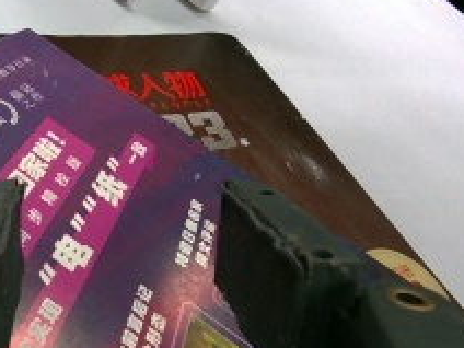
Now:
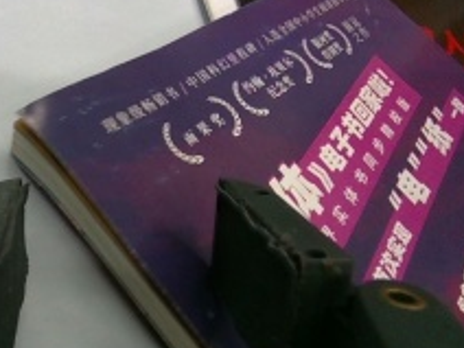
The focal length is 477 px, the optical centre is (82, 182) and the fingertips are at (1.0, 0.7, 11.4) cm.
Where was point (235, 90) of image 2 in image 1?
out of view
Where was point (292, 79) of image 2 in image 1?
out of view
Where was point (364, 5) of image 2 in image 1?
[42, 68]
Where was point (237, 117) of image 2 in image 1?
out of view
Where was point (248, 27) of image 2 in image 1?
out of view
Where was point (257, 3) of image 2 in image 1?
out of view
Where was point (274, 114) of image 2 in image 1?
out of view
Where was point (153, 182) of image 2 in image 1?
out of view
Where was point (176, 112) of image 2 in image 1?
out of view
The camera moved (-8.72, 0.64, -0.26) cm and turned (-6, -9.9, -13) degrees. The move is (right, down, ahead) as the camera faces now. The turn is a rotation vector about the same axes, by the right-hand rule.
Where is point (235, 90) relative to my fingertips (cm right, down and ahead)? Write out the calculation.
Same point in image 1: out of view, so can't triangulate
Depth ≈ 14.3 cm
Right of the camera = (x - centre x) × depth / focal length = (235 - 82) × 14.3 / 477 = 4.6 cm
Down from the camera = (y - centre y) × depth / focal length = (90 - 182) × 14.3 / 477 = -2.8 cm
Offset = (right, down, depth) - fingertips = (4.6, -2.8, 14.3) - (1.0, 0.7, 11.4) = (3.6, -3.5, 2.9) cm
Between the fingers? no
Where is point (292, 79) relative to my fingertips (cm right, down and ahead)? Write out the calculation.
Same point in image 1: out of view, so can't triangulate
Depth ≈ 15.5 cm
Right of the camera = (x - centre x) × depth / focal length = (292 - 82) × 15.5 / 477 = 6.8 cm
Down from the camera = (y - centre y) × depth / focal length = (79 - 182) × 15.5 / 477 = -3.3 cm
Offset = (right, down, depth) - fingertips = (6.8, -3.3, 15.5) - (1.0, 0.7, 11.4) = (5.8, -4.0, 4.1) cm
Between the fingers? no
